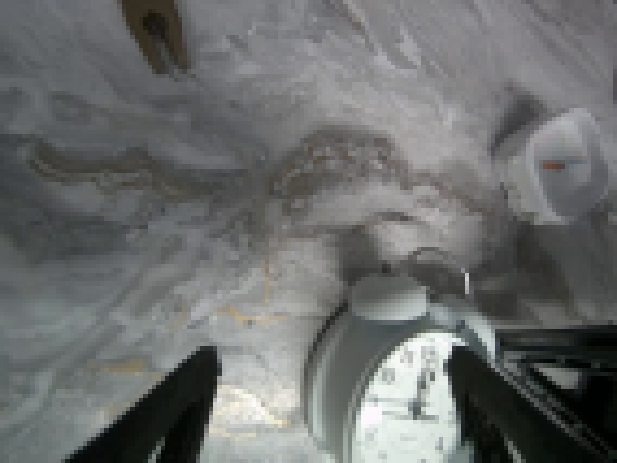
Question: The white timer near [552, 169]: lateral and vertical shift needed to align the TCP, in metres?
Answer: 0.202 m right, 0.019 m up.

